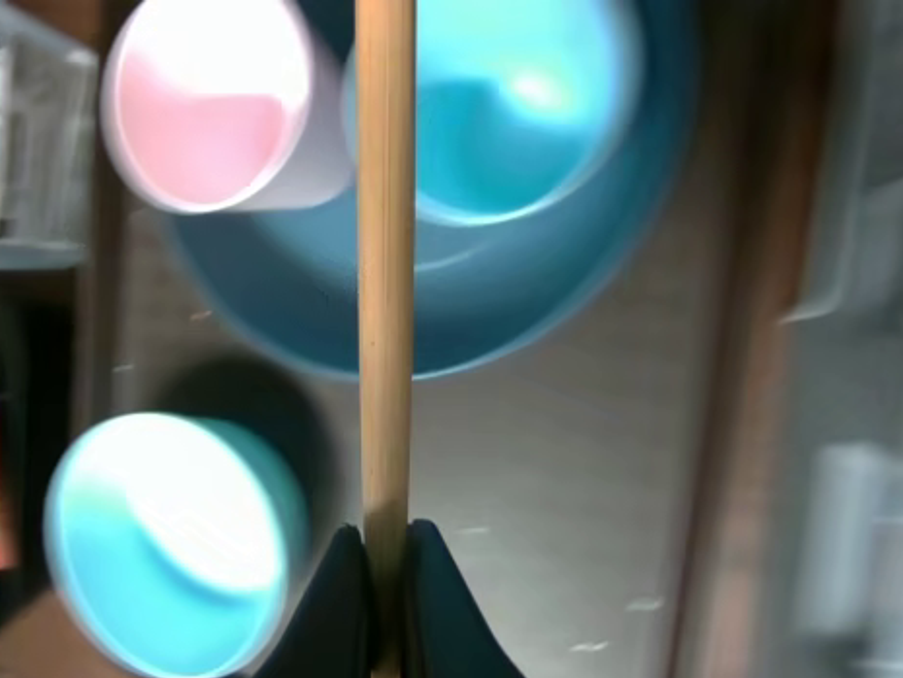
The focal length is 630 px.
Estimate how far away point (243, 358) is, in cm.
30.8
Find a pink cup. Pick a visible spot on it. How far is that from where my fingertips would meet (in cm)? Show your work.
Where the fingertips would meet: at (367, 578), depth: about 9.5 cm
Pink cup: at (222, 84), depth: about 22.3 cm
Forward = object depth - fingertip depth = 22.3 - 9.5 = 12.8 cm
Right of the fingertips: about -5.2 cm
Down from the fingertips: about -12.8 cm
Distance = sqrt(forward^2 + right^2 + down^2) = sqrt(12.8^2 + (-5.2)^2 + (-12.8)^2) = 18.8 cm
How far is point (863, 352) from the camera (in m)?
0.219
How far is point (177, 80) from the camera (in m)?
0.223
